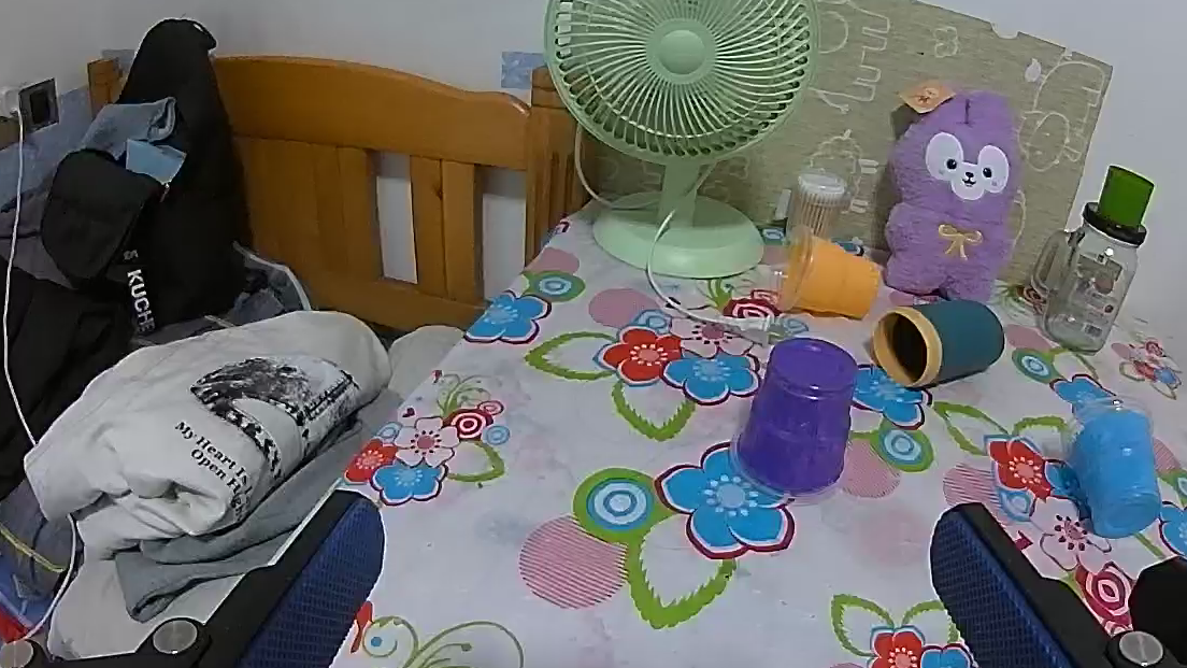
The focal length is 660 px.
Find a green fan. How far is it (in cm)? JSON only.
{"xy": [681, 82], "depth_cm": 48.1}
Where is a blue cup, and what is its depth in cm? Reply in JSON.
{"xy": [1117, 467], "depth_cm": 35.2}
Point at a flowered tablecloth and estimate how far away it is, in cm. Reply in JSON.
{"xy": [602, 612], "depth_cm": 30.1}
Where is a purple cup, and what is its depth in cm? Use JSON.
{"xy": [800, 414], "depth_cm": 35.5}
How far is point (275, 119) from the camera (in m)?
0.776
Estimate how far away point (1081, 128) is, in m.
0.607
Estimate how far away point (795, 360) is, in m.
0.367
